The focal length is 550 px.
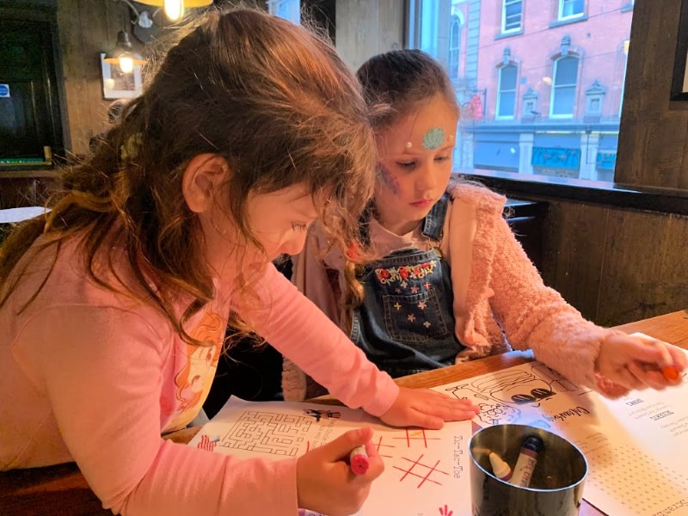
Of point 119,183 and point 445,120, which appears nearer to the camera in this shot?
point 119,183

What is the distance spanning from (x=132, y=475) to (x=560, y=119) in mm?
2221

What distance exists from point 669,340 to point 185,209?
85 centimetres

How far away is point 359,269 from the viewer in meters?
1.08

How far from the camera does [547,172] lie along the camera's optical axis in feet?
7.06

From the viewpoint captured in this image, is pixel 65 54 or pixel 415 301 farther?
pixel 65 54

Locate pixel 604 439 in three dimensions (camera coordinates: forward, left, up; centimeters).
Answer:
(67, -32, -22)

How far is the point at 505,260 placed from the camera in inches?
41.8

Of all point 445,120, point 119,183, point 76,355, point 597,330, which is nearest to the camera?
point 76,355

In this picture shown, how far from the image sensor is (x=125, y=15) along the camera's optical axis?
4.51 meters

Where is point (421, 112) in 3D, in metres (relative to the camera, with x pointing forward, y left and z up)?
(0.98, -0.14, 0.26)

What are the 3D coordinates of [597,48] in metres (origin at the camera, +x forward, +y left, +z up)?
(1.99, -0.92, 0.76)

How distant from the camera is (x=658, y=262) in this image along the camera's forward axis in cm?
140

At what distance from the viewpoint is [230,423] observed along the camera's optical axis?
716 mm

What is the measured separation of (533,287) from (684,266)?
576mm

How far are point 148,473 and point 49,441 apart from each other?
0.55 feet

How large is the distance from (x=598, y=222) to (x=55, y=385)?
145 cm

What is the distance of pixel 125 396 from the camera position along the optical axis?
49 centimetres

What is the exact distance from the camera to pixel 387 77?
1009 millimetres

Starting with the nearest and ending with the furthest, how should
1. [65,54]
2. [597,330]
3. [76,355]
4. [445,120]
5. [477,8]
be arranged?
[76,355] < [597,330] < [445,120] < [477,8] < [65,54]

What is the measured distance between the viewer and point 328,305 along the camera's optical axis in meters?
1.16

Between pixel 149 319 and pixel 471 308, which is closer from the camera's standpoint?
pixel 149 319

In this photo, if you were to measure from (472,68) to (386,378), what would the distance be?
2.26m
